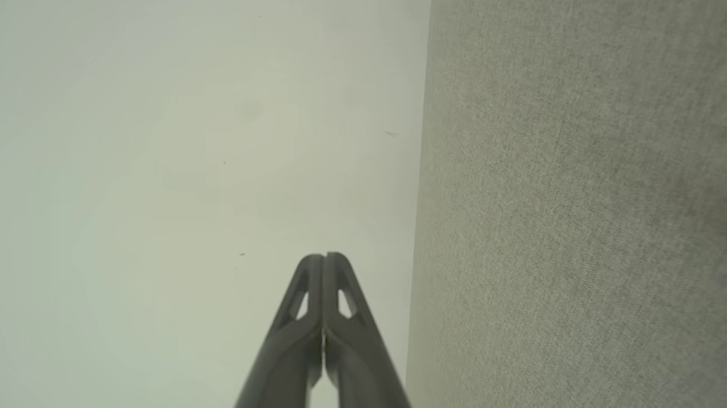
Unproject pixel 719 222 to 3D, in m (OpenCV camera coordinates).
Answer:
(0.107, 0.006, 0.125)

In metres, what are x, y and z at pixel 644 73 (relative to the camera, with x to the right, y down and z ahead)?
(0.100, -0.046, 0.155)

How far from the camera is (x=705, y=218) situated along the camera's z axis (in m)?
0.130

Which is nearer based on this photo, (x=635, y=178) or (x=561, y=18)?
(x=635, y=178)

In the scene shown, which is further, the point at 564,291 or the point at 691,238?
the point at 564,291

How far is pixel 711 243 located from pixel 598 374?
7.5 centimetres

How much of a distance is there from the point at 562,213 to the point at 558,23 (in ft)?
0.292

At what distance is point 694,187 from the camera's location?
134 mm

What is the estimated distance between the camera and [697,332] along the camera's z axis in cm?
13.0

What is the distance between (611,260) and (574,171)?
1.74 inches

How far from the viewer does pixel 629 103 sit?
0.161 meters

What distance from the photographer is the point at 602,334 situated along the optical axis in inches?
6.72

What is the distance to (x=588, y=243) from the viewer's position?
18.1 centimetres

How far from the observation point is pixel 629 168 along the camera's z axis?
0.161 metres

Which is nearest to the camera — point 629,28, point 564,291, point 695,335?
point 695,335

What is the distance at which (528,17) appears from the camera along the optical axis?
0.230 m

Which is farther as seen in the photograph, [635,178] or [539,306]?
[539,306]

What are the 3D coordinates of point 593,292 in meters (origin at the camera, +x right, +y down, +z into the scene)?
(0.099, 0.038, 0.177)

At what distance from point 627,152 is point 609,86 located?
0.029 metres

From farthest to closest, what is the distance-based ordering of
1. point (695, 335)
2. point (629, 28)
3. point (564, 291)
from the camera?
point (564, 291) → point (629, 28) → point (695, 335)

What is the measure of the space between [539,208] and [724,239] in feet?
0.312

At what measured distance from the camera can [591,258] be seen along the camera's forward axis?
0.179 meters

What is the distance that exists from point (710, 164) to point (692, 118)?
1.7 cm
